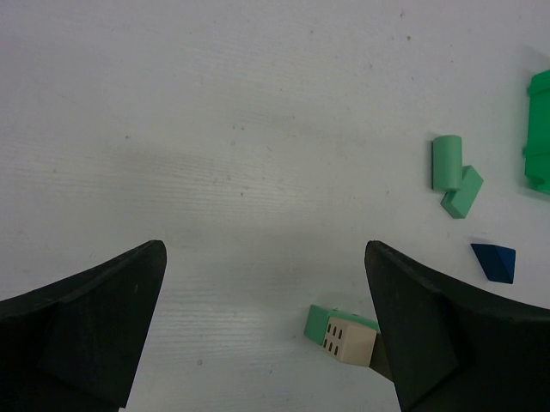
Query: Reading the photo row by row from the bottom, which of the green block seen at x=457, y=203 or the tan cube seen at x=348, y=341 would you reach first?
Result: the tan cube
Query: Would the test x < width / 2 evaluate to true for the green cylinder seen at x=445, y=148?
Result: no
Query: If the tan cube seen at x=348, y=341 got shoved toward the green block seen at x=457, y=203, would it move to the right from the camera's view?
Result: yes
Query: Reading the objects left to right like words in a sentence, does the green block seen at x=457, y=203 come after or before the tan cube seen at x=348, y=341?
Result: after
